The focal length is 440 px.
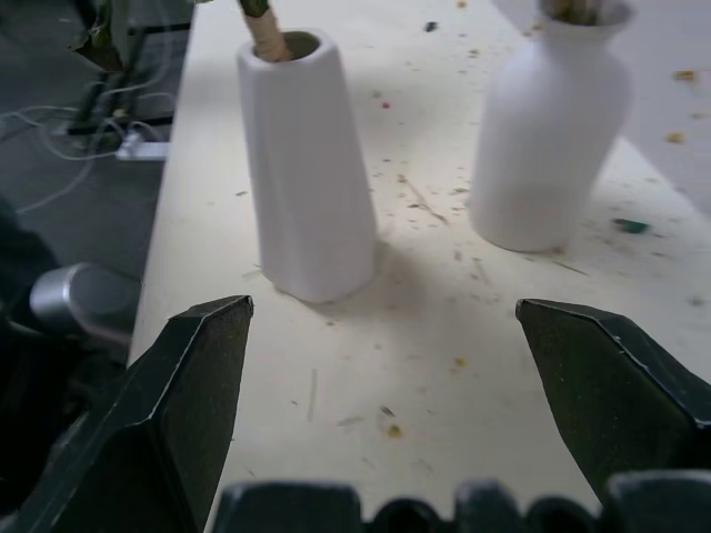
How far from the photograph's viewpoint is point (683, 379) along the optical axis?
6.3cm

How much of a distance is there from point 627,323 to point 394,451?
15.7cm

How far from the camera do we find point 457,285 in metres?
0.270

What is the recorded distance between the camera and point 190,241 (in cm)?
30.9

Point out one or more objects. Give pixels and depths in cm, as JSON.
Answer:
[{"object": "taller vase", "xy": [306, 167], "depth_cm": 19.1}]

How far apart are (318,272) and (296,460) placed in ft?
0.304

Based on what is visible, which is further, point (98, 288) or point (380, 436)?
point (98, 288)

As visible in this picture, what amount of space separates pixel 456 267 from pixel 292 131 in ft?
0.475

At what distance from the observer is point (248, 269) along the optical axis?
11.27 inches

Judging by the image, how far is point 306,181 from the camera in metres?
0.196

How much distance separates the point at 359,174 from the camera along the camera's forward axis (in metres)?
0.216

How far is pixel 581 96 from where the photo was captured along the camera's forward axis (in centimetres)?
20.3

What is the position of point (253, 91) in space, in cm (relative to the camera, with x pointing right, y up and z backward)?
(-3.9, 6.9, -17.3)

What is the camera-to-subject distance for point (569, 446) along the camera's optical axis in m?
0.083

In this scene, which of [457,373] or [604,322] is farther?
[457,373]

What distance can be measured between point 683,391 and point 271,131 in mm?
162

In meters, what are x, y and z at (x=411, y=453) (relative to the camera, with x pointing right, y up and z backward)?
(0.029, -0.089, -0.208)
